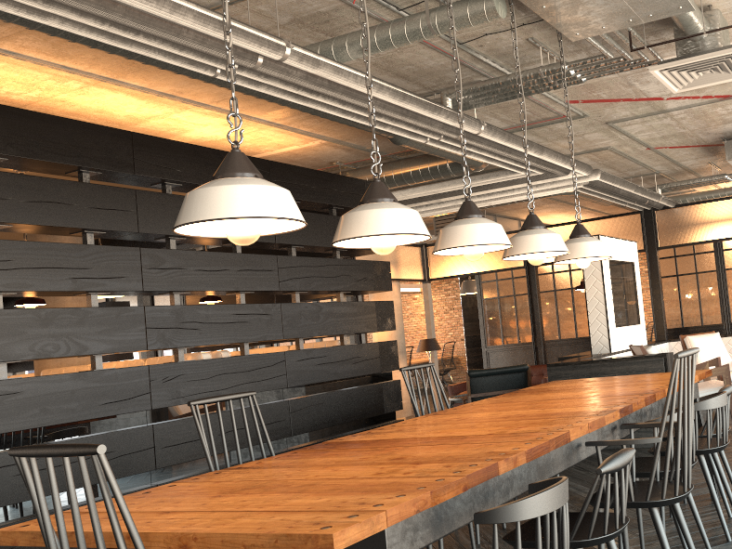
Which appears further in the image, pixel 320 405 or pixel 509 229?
pixel 509 229

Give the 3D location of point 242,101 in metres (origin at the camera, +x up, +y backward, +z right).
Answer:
(1.30, -6.28, -0.88)

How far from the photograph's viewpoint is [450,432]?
10.5 ft

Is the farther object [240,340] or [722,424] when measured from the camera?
[240,340]

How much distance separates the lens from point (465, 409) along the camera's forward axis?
13.5ft

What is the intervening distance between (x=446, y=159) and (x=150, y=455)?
3339 millimetres

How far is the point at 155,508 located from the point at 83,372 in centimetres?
303

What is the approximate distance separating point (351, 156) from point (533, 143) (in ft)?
7.22

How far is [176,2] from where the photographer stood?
3.73m

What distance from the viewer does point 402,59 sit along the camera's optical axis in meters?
5.44

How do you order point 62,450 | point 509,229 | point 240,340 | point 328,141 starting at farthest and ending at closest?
point 509,229, point 328,141, point 240,340, point 62,450

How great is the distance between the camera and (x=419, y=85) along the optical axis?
6001mm

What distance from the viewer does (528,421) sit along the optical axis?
321cm

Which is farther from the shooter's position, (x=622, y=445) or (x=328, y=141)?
(x=328, y=141)

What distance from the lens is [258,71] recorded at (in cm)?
461

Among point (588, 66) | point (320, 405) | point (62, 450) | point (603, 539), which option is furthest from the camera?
point (320, 405)

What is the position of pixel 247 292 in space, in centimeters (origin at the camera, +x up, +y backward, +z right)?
(-14, -641, -86)

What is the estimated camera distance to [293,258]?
6.73 metres

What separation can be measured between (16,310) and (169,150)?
1530 mm

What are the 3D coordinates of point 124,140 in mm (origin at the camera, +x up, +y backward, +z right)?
(870, -5643, -1511)

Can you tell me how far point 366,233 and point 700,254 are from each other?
980 cm

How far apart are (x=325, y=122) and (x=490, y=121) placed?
145 centimetres

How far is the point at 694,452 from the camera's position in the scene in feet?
11.1
